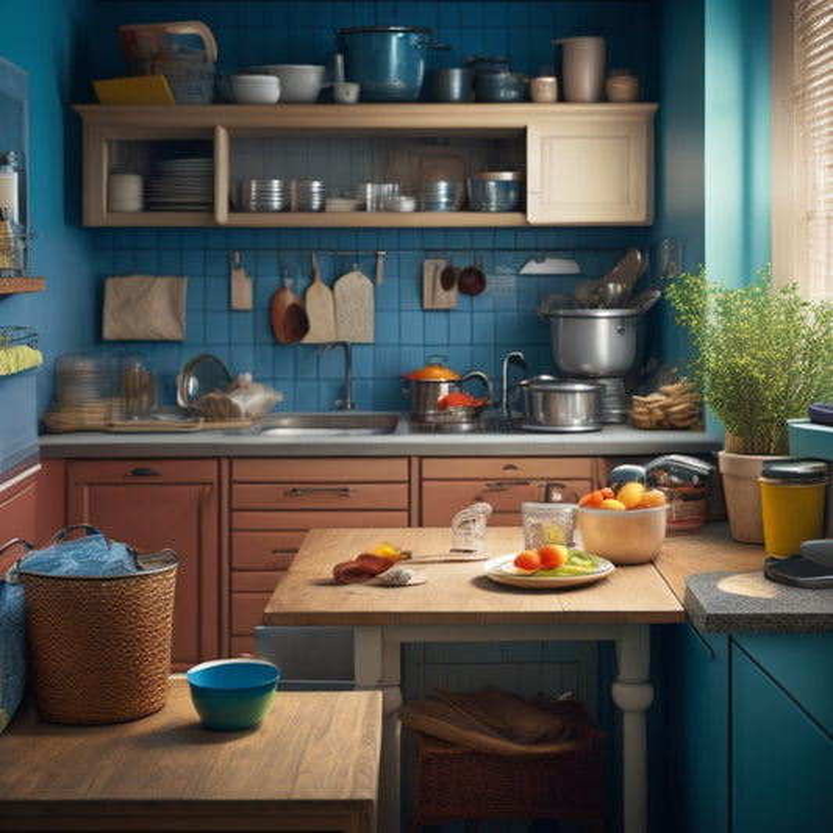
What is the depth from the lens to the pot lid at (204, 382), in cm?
501.2
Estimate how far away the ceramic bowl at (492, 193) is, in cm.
470.7
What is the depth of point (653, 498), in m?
2.80
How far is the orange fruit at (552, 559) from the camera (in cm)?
258.3
